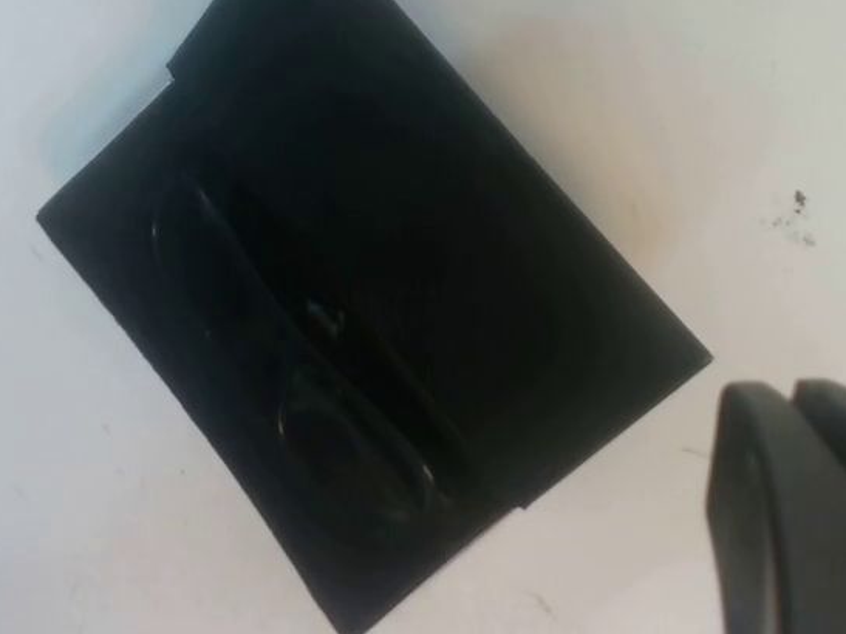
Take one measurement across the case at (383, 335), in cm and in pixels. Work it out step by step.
True size ~ 16.5 cm
Edge pixels: (164, 90), (532, 502)
Size in the image = sqrt((532 - 164)**2 + (502 - 90)**2) = 552 px
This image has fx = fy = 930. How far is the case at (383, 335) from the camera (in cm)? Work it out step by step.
Distance from the camera = focal length * true size / size in the image = 930 * 16.5 / 552 = 27.8 cm
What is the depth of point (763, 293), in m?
0.280
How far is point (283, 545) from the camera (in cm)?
27.7
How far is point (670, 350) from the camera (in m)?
0.239
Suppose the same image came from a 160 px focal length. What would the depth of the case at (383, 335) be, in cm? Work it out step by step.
Distance from the camera = focal length * true size / size in the image = 160 * 16.5 / 552 = 4.8 cm
